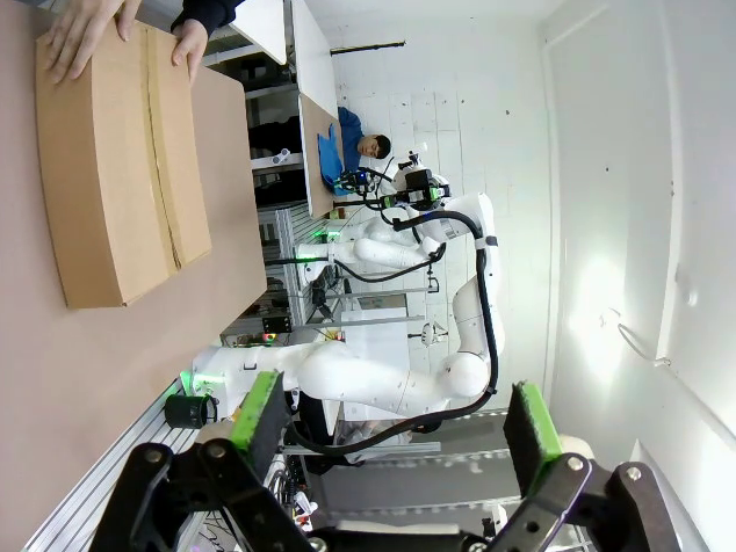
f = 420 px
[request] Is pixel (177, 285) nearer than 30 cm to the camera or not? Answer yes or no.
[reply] no
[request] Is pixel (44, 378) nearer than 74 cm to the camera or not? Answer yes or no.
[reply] yes
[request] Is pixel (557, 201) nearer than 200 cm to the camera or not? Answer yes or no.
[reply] no
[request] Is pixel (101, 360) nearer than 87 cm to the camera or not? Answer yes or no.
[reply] yes
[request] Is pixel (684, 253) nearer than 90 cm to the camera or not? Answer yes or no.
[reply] no
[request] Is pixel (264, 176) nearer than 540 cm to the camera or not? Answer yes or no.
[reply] yes
